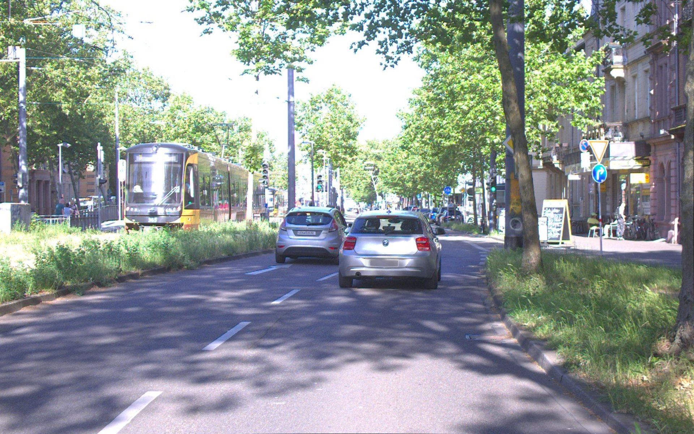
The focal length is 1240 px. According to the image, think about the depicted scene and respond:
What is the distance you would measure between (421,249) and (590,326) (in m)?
8.38

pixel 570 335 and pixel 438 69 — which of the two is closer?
pixel 570 335

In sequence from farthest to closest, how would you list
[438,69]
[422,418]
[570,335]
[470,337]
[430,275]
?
1. [438,69]
2. [430,275]
3. [470,337]
4. [570,335]
5. [422,418]

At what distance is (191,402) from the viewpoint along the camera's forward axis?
9613 millimetres

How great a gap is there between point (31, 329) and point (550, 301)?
706 cm

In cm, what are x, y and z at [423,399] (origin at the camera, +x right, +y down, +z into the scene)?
(62, 146, 975)

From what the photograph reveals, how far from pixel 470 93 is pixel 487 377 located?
4624cm

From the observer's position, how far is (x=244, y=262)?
1226 inches

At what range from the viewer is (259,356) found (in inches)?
494

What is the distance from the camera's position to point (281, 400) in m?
9.68

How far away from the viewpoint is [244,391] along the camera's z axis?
1018cm

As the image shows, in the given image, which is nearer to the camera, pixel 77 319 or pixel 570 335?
pixel 570 335

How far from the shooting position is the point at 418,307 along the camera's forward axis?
60.6 ft

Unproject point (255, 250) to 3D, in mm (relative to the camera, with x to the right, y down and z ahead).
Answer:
(-2455, 1029, 34044)

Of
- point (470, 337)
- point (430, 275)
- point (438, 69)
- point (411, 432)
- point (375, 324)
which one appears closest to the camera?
point (411, 432)

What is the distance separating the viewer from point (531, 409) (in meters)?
9.35

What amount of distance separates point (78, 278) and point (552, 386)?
37.4 ft

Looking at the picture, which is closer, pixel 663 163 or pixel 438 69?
pixel 663 163

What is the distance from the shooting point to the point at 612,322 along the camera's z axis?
12877 mm

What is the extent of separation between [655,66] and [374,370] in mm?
46842

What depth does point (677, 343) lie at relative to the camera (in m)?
10.6

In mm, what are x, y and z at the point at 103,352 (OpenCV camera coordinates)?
(-2476, 1422, 12718)

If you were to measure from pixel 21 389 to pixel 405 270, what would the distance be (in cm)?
1141
